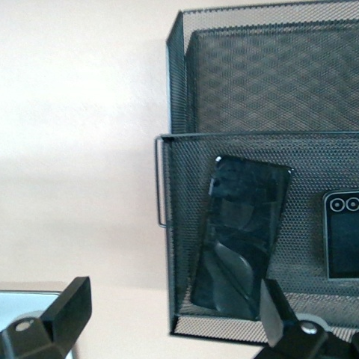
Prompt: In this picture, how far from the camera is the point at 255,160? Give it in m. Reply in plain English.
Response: From the lens, the point at 255,160 is about 0.263 metres away.

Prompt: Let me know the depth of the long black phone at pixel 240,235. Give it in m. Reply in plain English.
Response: The range from the camera to the long black phone at pixel 240,235 is 0.276 metres.

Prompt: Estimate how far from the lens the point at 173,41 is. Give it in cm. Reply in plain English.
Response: Along the camera's viewing axis, the point at 173,41 is 28.2 centimetres out.

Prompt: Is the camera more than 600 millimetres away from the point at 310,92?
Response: No

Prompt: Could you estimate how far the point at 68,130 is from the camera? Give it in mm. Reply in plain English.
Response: The distance from the camera to the point at 68,130 is 442 millimetres.

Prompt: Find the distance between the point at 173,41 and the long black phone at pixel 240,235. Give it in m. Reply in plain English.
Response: Taking depth into account, the point at 173,41 and the long black phone at pixel 240,235 are 0.200 metres apart.

